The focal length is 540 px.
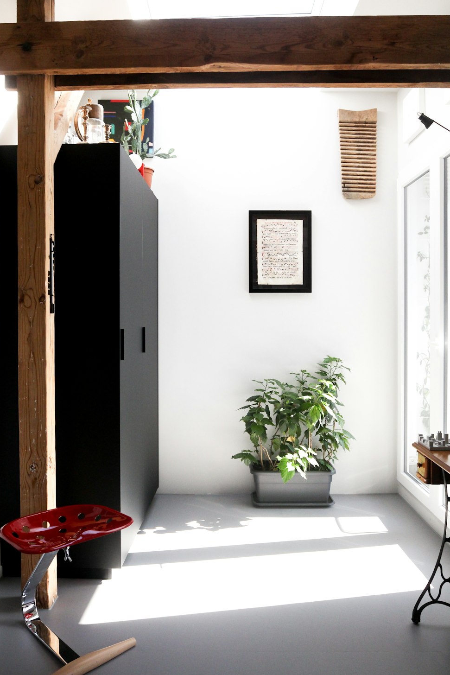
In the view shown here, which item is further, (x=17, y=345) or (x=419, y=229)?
(x=419, y=229)

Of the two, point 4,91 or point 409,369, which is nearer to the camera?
point 4,91

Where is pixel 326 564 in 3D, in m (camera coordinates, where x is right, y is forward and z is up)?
(0.53, 2.82, -1.19)

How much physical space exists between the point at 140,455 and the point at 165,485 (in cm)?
89

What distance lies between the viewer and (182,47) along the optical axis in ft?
7.28

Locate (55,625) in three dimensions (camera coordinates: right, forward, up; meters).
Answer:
(-0.70, 2.23, -1.20)

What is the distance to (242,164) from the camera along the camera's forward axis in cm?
396

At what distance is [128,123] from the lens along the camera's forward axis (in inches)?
146

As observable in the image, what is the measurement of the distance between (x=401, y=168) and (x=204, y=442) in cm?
245

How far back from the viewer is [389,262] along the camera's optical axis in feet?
13.0

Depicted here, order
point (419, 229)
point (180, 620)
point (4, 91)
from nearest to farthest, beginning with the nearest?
1. point (180, 620)
2. point (4, 91)
3. point (419, 229)

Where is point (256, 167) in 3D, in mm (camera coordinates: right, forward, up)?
(231, 3964, 1245)

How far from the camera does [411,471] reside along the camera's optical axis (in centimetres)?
378

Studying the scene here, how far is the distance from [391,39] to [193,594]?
8.41ft

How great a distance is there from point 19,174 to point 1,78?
2.50ft

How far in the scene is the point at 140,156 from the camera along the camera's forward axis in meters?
3.66

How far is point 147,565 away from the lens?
2801 millimetres

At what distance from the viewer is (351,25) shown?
7.24 feet

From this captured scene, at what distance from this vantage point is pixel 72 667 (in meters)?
1.89

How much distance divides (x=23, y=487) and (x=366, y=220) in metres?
2.93

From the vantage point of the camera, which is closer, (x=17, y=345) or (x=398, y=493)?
(x=17, y=345)

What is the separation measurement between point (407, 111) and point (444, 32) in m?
1.57

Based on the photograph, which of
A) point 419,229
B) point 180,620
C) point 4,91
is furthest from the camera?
point 419,229
